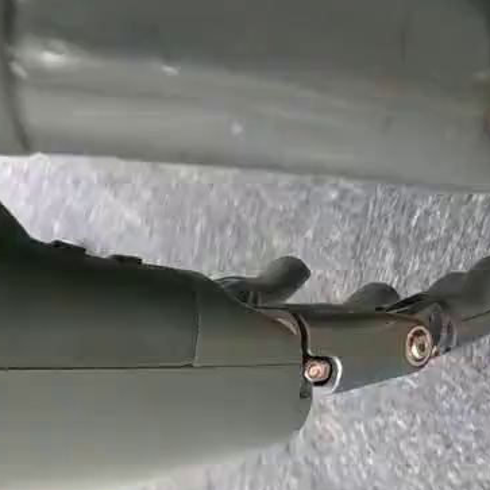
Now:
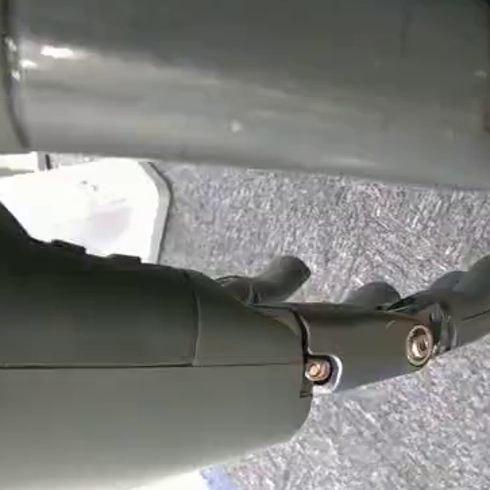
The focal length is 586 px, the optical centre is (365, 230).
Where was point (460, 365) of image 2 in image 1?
[434, 441]
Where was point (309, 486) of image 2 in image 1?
out of view
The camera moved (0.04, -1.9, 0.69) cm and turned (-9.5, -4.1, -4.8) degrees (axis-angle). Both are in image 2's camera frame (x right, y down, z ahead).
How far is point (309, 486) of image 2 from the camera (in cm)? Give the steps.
In image 1: out of view, so can't triangulate
Depth ≈ 83.4 cm
